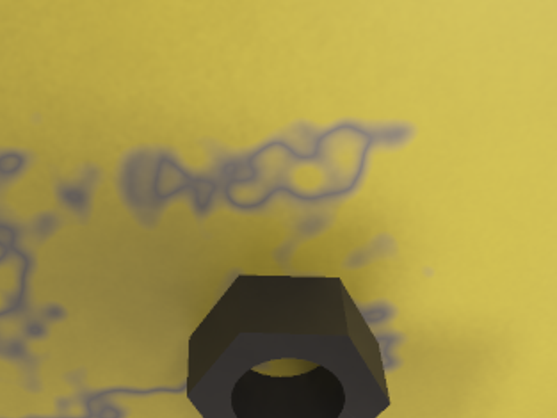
Q1. distance from camera to the surface at (337, 15) (centimetres)?
A1. 8.9

Q2. What distance separates the surface at (493, 313) from the camera (centimetres)?
A2. 11.0

Q3. The surface at (2, 221) from the nut at (294, 401), distance (centimetres)?
A3. 4.0

Q4. Is the separation between the nut at (294, 401) and the camera under 5 centimeters?
A4. No

